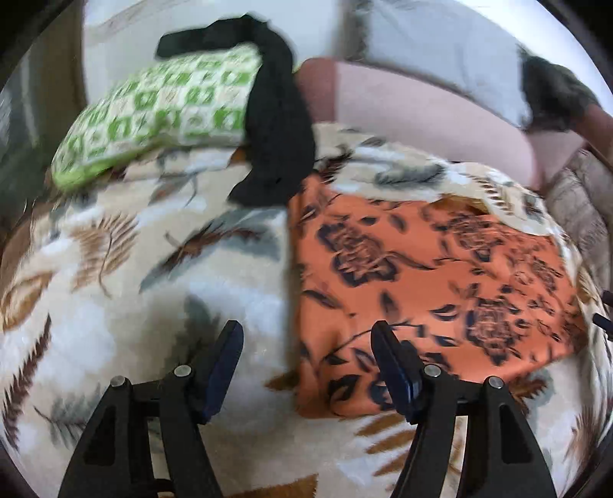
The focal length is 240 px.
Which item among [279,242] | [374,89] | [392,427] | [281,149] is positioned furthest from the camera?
[374,89]

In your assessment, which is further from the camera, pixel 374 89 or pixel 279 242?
pixel 374 89

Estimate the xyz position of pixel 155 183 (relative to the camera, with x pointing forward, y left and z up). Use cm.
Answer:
(29.8, 23.3, 12.6)

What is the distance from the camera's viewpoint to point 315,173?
13.49 inches

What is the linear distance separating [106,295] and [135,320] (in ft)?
0.189

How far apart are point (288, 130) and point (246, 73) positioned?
12.4 cm

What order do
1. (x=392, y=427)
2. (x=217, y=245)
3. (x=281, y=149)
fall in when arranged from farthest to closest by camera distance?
(x=281, y=149) > (x=217, y=245) > (x=392, y=427)

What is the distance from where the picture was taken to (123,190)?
0.959 ft

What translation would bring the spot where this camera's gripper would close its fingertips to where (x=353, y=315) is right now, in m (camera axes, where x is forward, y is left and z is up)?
(0.026, -0.033, 0.000)

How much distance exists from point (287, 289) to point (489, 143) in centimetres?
61.6

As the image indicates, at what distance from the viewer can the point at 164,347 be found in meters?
0.130

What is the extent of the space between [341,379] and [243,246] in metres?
0.137

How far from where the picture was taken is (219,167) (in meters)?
0.316

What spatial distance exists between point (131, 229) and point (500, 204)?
0.678 m

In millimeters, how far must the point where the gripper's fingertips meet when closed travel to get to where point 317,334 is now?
22

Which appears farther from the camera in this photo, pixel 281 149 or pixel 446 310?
pixel 281 149

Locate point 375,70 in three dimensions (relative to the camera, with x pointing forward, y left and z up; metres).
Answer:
(0.399, -0.166, 0.457)

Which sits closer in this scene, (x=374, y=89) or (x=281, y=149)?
(x=281, y=149)

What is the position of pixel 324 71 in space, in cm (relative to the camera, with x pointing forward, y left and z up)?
(39.3, -4.2, 42.6)

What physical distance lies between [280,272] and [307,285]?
0.047m

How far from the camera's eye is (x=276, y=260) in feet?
0.707

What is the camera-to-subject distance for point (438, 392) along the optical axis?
60 millimetres

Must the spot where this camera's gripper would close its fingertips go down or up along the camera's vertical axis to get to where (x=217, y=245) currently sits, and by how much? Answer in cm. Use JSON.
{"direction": "up", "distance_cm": 5.1}

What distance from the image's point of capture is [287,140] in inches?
12.19

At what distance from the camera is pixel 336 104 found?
0.396m

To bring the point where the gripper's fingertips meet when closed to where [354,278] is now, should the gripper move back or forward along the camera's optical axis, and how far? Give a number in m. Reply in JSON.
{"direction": "forward", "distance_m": 0.048}

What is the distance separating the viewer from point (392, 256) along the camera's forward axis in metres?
0.195
